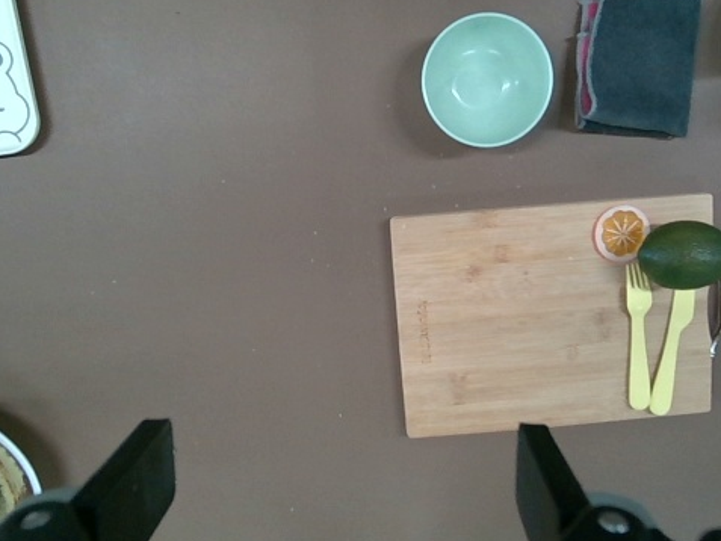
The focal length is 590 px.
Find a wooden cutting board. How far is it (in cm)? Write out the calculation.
Location: (514, 324)
Opposite edges: (550, 206), (566, 423)
Apparent size = √((566 − 550)² + (423 − 206)²) = 218 px
True size ≈ 23.5 cm
Distance = focal length × true size / apparent size = 590 × 23.5 / 218 = 63.6 cm
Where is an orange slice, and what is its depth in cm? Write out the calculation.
Location: (621, 228)
Opposite edges: (605, 258), (633, 208)
Apparent size = √((633 − 605)² + (258 − 208)²) = 57 px
True size ≈ 5.7 cm
Distance = focal length × true size / apparent size = 590 × 5.7 / 57 = 59.0 cm
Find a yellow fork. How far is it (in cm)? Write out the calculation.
Location: (638, 286)
Opposite edges: (639, 269), (639, 408)
Apparent size = 408 − 269 = 139 px
True size ≈ 15.1 cm
Distance = focal length × true size / apparent size = 590 × 15.1 / 139 = 64.1 cm
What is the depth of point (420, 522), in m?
0.650
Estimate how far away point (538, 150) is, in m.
0.593
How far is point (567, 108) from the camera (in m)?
0.587
